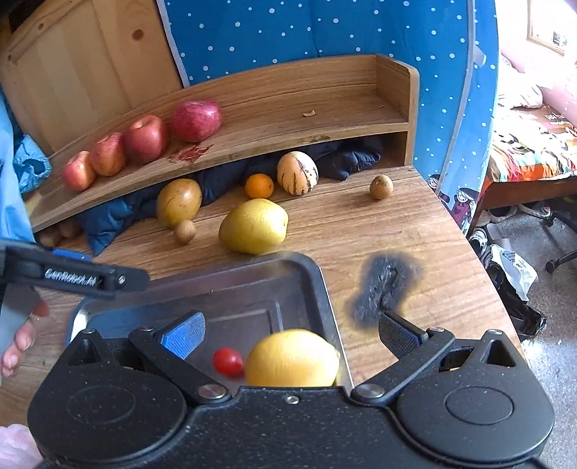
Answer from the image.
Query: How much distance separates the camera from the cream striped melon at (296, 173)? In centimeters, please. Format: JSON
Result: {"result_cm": 29.8}
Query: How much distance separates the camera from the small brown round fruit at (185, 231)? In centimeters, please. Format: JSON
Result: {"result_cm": 29.6}
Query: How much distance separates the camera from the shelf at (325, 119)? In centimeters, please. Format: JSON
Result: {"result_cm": 31.3}
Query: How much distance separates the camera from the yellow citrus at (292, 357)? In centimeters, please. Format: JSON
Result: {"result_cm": 15.5}
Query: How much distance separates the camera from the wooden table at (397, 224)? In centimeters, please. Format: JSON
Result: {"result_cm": 27.5}
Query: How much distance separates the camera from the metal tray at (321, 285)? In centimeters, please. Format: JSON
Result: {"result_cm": 22.9}
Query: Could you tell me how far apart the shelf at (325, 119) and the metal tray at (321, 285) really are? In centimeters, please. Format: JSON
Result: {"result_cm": 21.2}
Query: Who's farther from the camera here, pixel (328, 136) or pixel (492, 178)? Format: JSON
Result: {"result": "pixel (492, 178)"}
